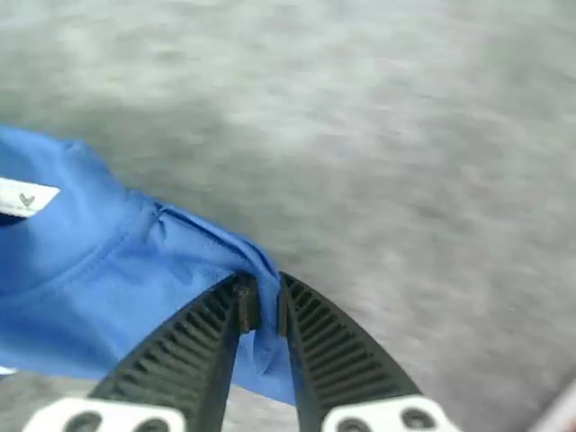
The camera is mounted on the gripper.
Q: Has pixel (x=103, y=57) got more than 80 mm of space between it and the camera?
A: yes
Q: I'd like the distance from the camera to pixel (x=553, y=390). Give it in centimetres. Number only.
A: 17.6
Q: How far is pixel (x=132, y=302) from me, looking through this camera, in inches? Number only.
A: 5.9
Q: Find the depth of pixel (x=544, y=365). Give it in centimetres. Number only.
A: 17.3
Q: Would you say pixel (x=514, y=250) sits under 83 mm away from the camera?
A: no
